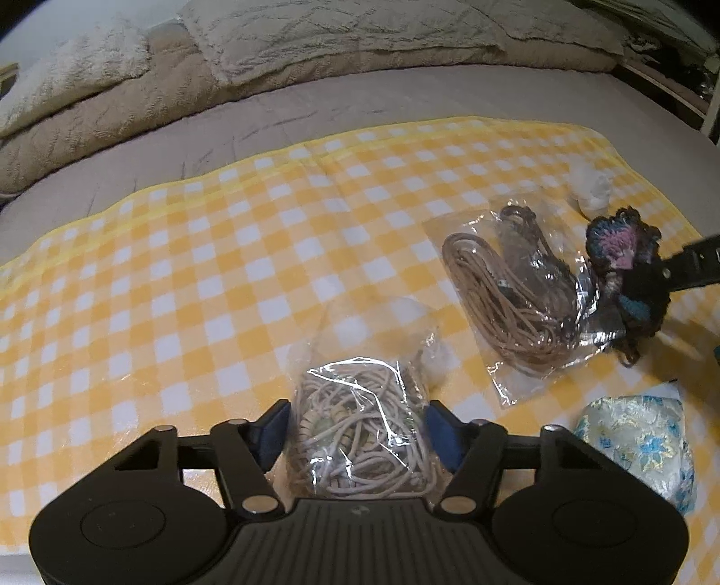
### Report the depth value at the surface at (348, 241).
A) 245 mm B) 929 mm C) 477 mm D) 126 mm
A) 245 mm

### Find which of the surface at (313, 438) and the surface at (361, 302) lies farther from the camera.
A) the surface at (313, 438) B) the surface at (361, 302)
B) the surface at (361, 302)

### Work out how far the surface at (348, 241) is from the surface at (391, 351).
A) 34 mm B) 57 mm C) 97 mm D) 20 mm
C) 97 mm

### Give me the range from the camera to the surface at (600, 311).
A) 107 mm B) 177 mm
B) 177 mm

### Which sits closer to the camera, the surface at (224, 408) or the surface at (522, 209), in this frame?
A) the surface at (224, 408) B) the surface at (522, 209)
A) the surface at (224, 408)

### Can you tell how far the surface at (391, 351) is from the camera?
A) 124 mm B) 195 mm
B) 195 mm

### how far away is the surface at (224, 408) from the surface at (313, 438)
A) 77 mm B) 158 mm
A) 77 mm

